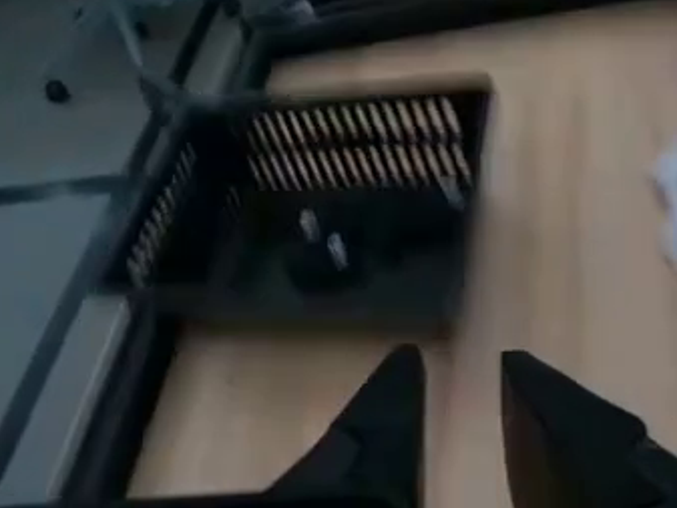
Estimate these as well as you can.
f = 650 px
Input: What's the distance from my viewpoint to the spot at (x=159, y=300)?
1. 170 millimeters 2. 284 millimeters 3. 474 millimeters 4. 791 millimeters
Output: 2
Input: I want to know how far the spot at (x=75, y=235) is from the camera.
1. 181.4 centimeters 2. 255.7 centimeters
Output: 1
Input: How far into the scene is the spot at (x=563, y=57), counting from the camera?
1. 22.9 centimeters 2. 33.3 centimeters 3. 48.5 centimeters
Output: 2
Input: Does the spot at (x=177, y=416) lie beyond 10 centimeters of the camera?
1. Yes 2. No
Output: 1
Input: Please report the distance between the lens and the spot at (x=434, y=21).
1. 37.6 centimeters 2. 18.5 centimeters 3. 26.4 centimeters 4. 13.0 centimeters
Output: 1
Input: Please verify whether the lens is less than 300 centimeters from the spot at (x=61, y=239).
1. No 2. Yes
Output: 2
